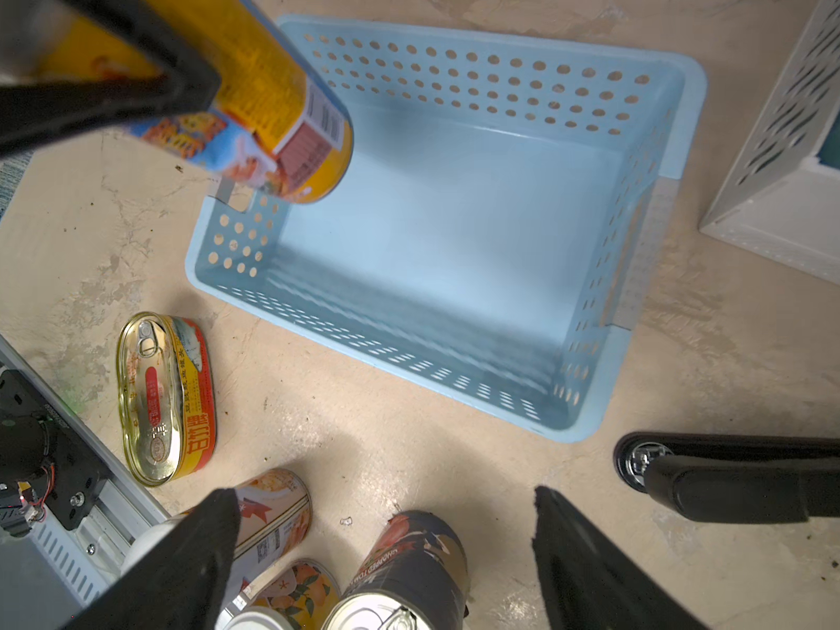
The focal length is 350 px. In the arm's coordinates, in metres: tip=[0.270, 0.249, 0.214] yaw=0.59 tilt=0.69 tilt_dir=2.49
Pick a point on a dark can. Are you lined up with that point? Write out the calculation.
Dark can: pixel (406, 591)
Going straight down, the gripper lands at: (450, 427)
Offset right in the image ≈ -0.017 m
Offset up in the image ≈ -0.070 m
Image right, in the arm's axes = (cos(yaw), sin(yaw)) = (cos(0.59), sin(0.59)) = (0.831, 0.556)
Image up, in the arm's axes = (-sin(yaw), cos(yaw)) = (-0.556, 0.831)
Move = offset right · image right + offset up · image up = -0.017 · (0.831, 0.556) + (-0.070) · (-0.556, 0.831) = (0.025, -0.068) m
Target = tip + move = (0.270, 0.249) + (0.025, -0.068) = (0.295, 0.181) m
Distance to move = √(0.025² + (-0.068)²) = 0.072 m
Lined up (within 0.02 m)? 0.072 ≥ 0.02, so no
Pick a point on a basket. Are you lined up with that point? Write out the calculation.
Basket: pixel (465, 270)
Going straight down, the gripper lands at: (450, 427)
Offset right in the image ≈ 0.017 m
Offset up in the image ≈ 0.121 m
Image right, in the arm's axes = (cos(yaw), sin(yaw)) = (cos(0.59), sin(0.59)) = (0.831, 0.556)
Image up, in the arm's axes = (-sin(yaw), cos(yaw)) = (-0.556, 0.831)
Move = offset right · image right + offset up · image up = 0.017 · (0.831, 0.556) + 0.121 · (-0.556, 0.831) = (-0.053, 0.110) m
Target = tip + move = (0.270, 0.249) + (-0.053, 0.110) = (0.217, 0.359) m
Distance to move = √((-0.053)² + 0.110²) = 0.122 m
Lined up (within 0.02 m)? 0.122 ≥ 0.02, so no
